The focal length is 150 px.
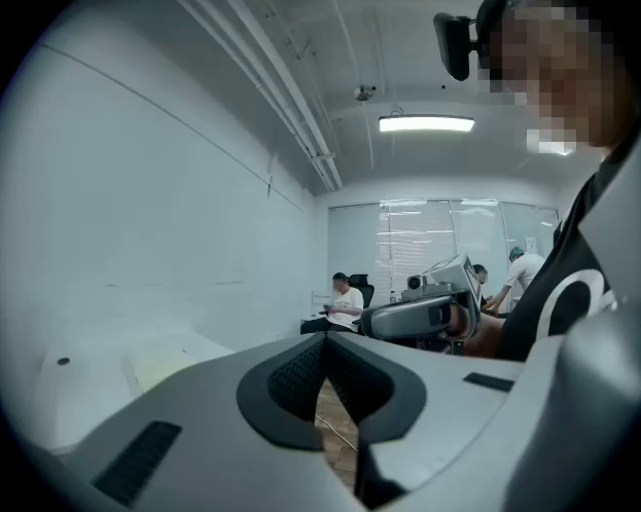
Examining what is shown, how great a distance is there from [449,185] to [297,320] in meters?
3.407

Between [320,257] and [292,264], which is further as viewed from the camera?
[320,257]

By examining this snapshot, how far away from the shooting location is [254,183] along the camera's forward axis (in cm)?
143.7

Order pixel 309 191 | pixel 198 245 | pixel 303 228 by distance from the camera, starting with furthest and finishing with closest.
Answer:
pixel 309 191, pixel 303 228, pixel 198 245

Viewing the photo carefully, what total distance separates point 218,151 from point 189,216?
61.2cm

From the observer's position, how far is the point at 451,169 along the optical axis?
2113 mm

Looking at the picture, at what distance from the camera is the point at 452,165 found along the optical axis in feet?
6.903

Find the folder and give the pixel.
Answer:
[159, 366]

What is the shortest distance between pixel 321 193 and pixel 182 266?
2628 mm

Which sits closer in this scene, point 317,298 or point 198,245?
point 198,245

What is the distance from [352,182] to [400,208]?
100.5cm

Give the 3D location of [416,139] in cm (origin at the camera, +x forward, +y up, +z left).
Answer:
(223.1, 220.6, -179.0)

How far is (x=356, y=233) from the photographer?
2642 mm

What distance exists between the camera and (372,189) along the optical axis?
8.499 feet

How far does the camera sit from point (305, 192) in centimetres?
256.6

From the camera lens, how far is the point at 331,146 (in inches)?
92.26

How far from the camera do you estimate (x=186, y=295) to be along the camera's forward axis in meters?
0.808

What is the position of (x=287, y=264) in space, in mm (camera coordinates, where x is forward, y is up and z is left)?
(2004, -115, 430)
